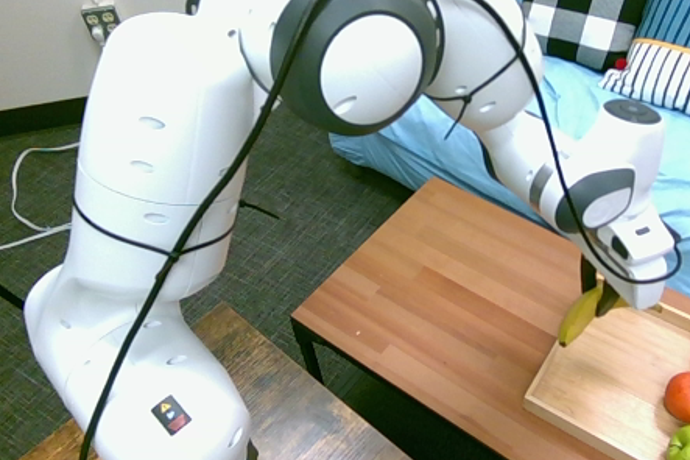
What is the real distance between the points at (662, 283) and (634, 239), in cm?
7.7
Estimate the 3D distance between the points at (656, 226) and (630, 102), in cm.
16.5
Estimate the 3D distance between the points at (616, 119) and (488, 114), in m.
0.246
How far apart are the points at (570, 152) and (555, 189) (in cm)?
5.1
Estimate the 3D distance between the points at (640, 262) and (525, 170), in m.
0.196
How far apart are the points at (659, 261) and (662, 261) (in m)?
0.004
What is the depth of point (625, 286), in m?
0.843
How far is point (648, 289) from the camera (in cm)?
81.1
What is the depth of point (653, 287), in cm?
81.3
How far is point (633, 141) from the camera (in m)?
0.723
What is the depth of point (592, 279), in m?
0.951
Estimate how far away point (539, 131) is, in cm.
77.3
